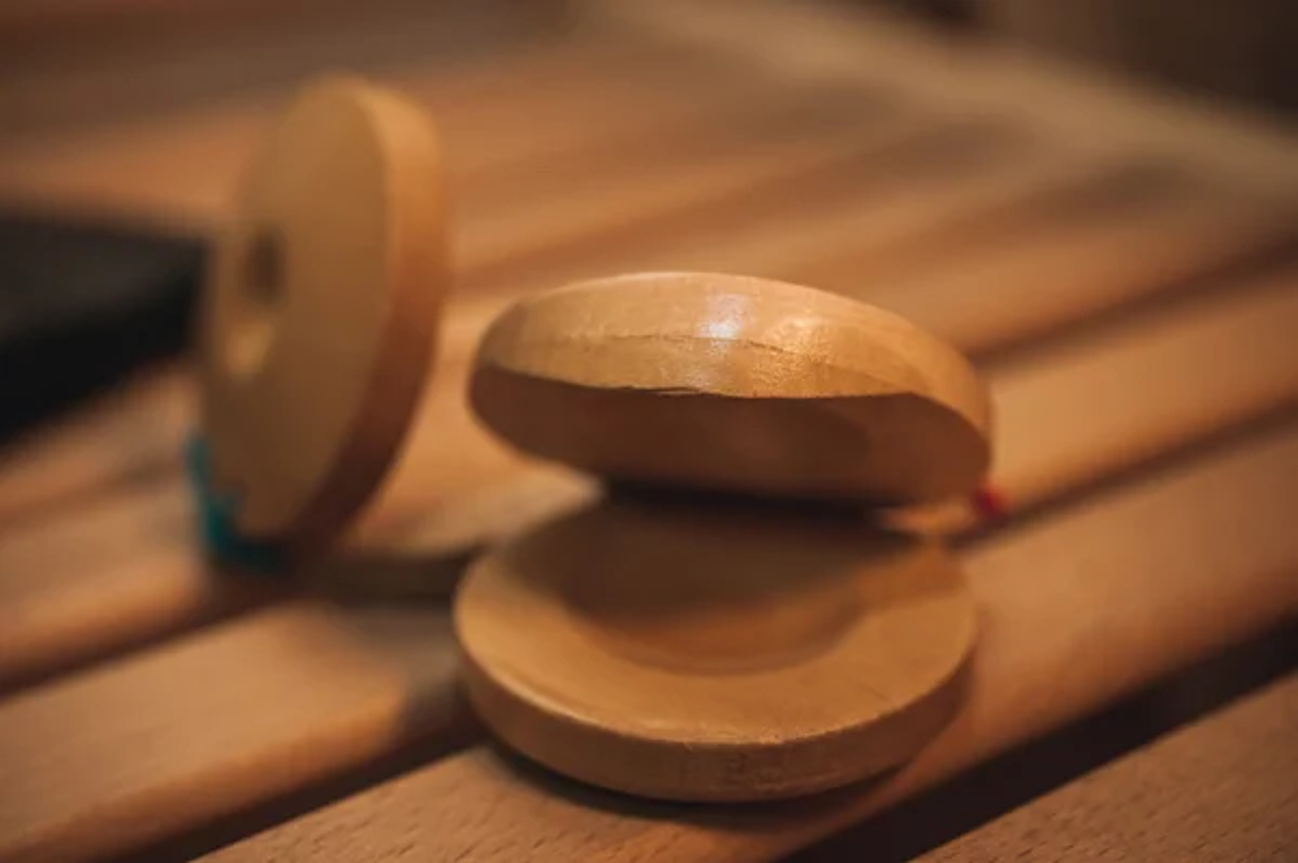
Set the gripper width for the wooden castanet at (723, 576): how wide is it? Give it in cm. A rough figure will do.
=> 6
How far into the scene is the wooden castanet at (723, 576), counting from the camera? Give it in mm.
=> 278
